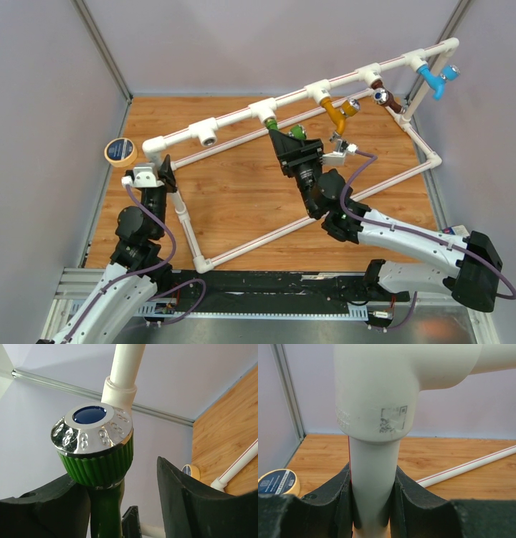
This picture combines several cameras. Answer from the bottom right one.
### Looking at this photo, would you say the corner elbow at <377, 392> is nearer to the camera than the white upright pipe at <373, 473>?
yes

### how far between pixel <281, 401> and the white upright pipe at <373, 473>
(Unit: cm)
62.7

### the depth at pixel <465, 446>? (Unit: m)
0.673

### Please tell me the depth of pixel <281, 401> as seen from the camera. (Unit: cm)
57.5

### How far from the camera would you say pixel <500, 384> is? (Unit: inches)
24.8

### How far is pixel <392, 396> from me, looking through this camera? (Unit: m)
0.060

